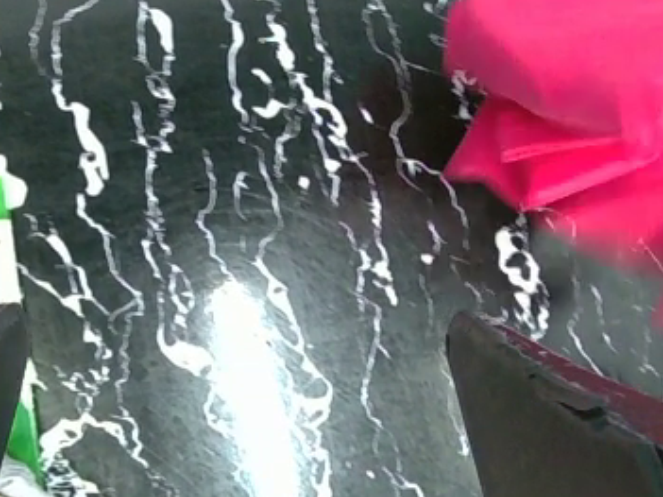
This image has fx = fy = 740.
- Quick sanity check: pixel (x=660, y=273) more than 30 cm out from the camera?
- Yes
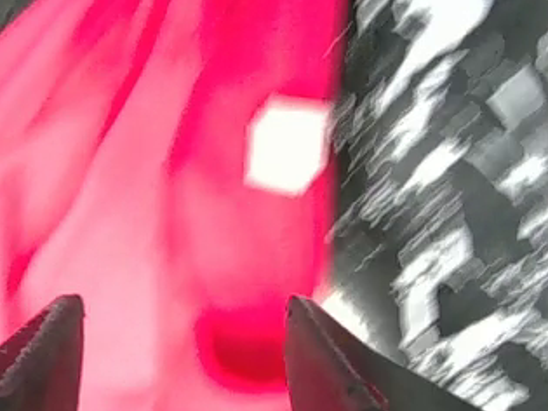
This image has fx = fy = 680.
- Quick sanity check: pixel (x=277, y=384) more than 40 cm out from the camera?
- No
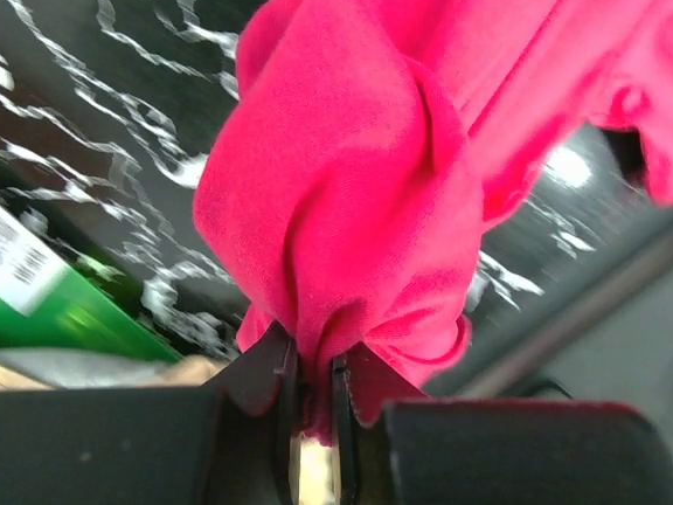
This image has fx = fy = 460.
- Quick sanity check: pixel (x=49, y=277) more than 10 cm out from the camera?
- Yes
